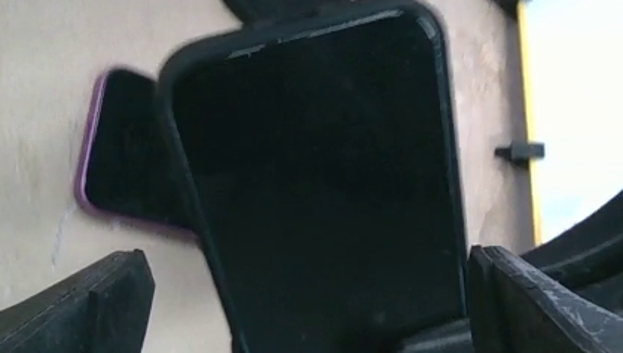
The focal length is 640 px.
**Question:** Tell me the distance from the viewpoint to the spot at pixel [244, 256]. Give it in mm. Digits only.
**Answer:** 173

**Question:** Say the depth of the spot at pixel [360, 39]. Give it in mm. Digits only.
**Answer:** 154

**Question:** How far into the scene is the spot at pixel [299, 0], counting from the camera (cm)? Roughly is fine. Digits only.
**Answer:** 39

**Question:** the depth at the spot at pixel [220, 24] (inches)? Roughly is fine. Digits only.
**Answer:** 14

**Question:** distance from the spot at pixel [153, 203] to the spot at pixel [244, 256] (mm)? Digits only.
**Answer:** 140

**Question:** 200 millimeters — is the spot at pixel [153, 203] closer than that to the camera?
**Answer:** No.

